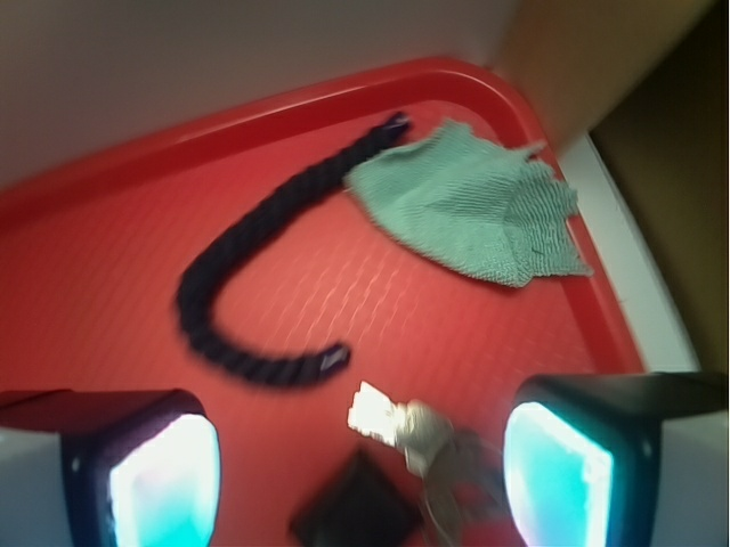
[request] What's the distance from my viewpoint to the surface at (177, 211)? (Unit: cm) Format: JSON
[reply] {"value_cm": 20.8}
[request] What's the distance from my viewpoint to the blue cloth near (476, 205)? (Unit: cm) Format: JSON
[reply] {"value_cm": 19.3}
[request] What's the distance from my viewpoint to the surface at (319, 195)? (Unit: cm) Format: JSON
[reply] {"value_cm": 20.4}
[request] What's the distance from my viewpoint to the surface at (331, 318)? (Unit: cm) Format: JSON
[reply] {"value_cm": 19.4}
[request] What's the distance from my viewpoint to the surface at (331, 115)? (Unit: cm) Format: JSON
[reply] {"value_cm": 21.6}
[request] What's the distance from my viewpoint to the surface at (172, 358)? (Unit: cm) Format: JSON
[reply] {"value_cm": 19.1}
